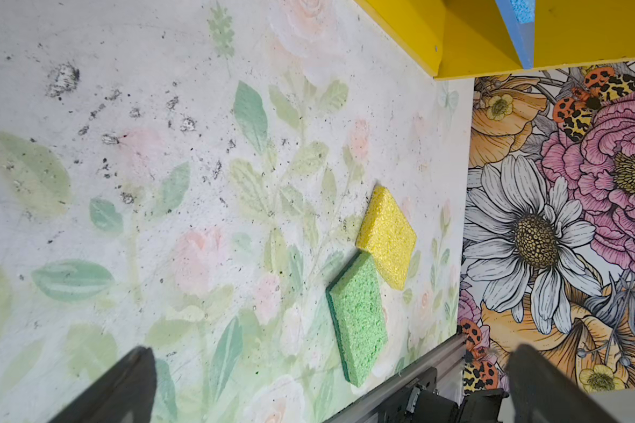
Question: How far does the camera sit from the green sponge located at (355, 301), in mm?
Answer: 376

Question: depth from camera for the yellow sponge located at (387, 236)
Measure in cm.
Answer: 44.1

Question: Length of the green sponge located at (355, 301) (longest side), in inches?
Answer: 4.8

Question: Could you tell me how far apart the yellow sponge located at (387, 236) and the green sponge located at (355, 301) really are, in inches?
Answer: 3.7

